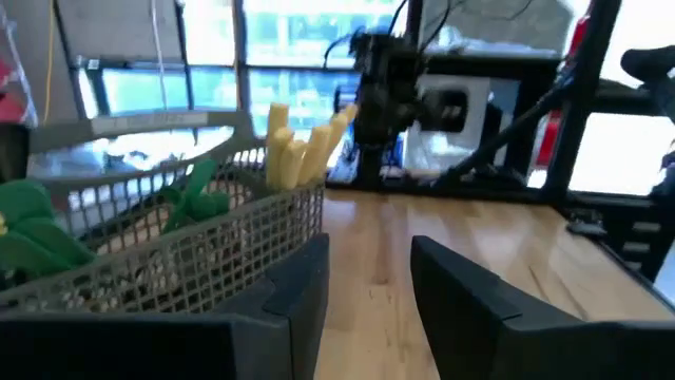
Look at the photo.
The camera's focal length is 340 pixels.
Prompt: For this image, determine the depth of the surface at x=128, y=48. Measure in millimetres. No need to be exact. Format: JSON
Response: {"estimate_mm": 2960}

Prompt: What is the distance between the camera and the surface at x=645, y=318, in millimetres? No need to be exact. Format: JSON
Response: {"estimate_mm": 378}

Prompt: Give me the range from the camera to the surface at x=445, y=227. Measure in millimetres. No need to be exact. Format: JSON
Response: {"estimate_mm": 570}

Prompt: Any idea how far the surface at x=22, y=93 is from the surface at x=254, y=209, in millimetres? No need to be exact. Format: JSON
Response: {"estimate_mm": 3778}

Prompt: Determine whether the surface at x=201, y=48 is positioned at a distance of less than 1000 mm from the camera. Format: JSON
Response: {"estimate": false}

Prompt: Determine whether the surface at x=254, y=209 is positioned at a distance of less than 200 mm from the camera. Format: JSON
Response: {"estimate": false}

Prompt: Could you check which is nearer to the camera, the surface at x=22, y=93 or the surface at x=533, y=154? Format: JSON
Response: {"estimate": "surface at x=533, y=154"}

